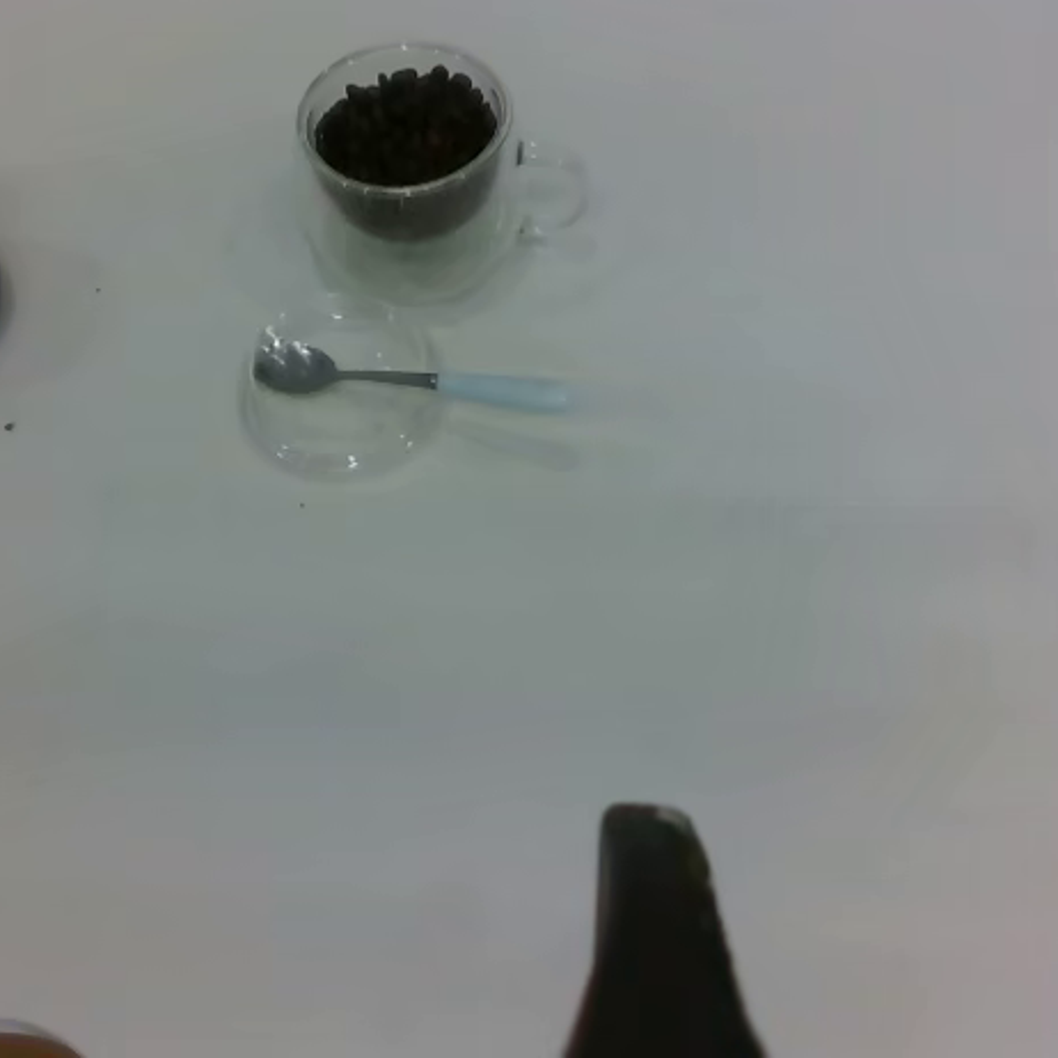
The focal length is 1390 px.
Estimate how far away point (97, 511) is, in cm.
54.5
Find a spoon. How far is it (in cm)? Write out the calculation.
Location: (289, 365)
Edge pixels: (254, 359), (561, 410)
Apparent size = sqrt((561 - 254)^2 + (410 - 359)^2) = 311 px
Physical size: about 12.9 cm
Distance = focal length * physical size / apparent size = 1390 * 12.9 / 311 = 57.7 cm
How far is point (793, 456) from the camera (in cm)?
54.1
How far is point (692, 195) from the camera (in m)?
0.609
